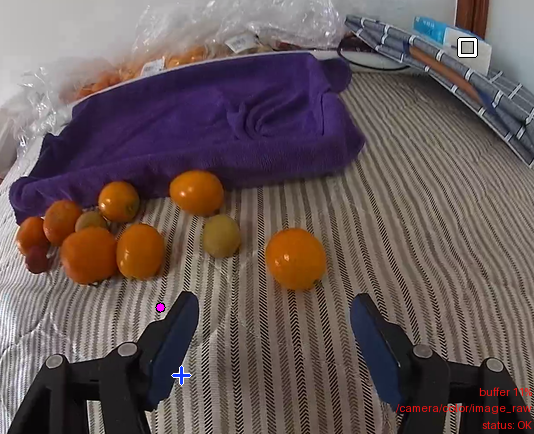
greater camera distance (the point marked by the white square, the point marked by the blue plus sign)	The point marked by the white square
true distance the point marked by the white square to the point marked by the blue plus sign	19.1 inches
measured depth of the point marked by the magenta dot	5.8 inches
